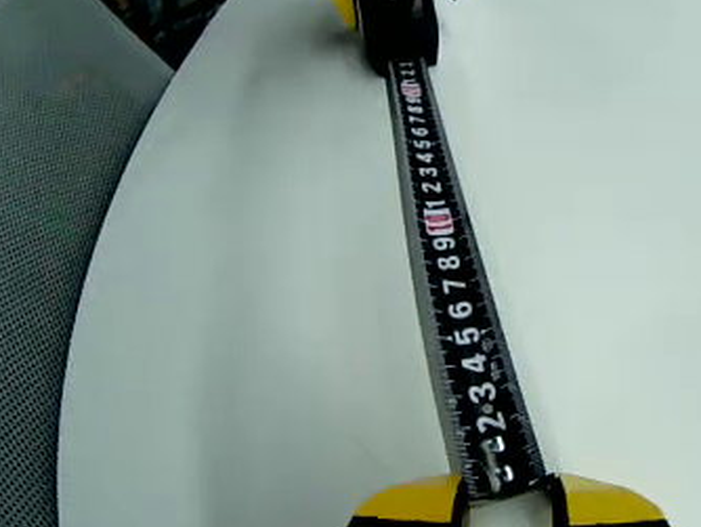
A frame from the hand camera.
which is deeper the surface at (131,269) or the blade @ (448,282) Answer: It would be the surface at (131,269).
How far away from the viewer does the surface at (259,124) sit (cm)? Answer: Maybe 27.4 centimeters.
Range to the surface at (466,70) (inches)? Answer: Depth: 9.6 inches.
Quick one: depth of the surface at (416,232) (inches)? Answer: It's roughly 6.8 inches from the lens.
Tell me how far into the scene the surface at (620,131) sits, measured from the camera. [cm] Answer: I'd estimate 18.1 centimeters.
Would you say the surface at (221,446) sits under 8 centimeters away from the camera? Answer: no
